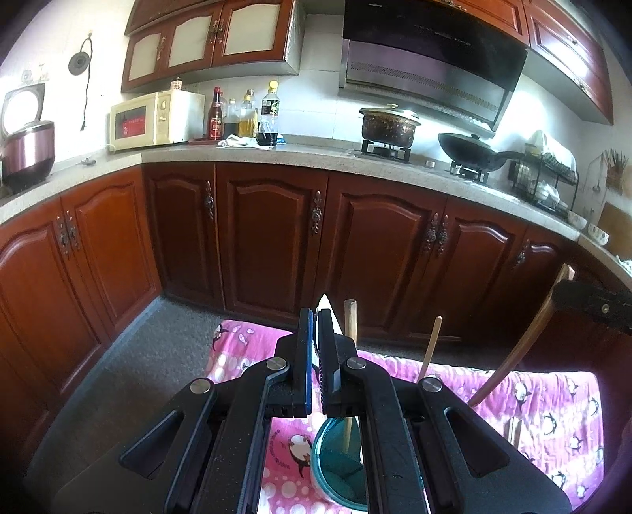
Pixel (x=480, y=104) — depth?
837 mm
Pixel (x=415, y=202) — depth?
722 mm
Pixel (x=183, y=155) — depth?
754 mm
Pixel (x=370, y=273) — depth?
871 mm
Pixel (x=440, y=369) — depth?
315 mm
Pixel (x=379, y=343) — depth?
1064 mm
